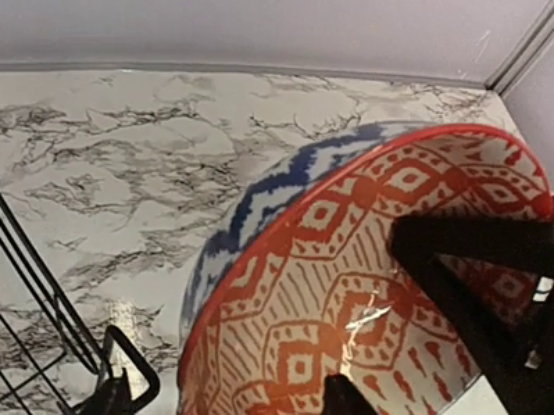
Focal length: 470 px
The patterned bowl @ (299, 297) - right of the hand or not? yes
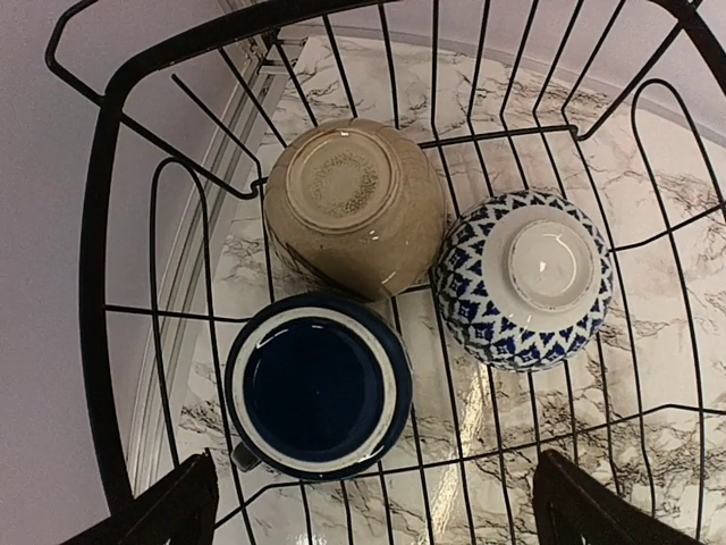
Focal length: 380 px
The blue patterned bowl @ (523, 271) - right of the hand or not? yes
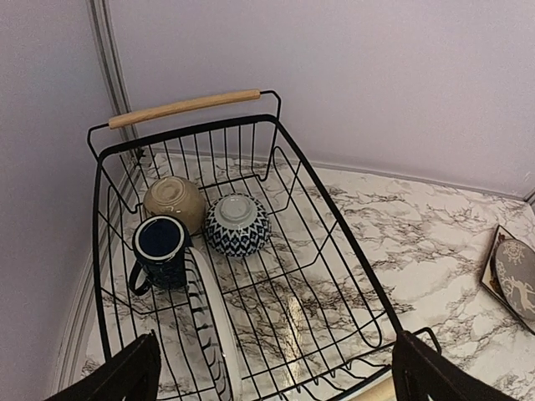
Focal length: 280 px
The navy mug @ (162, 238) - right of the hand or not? no
